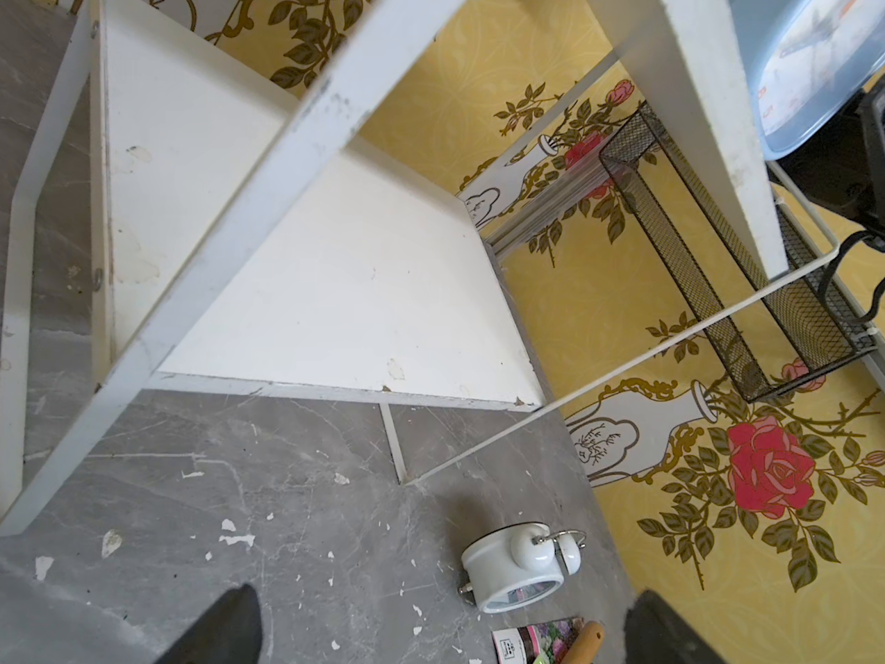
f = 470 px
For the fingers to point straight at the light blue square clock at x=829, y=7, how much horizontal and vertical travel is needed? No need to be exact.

Jog 16 centimeters to the right and 12 centimeters up.

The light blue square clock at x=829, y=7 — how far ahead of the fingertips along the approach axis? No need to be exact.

The light blue square clock at x=829, y=7: 16 centimeters.

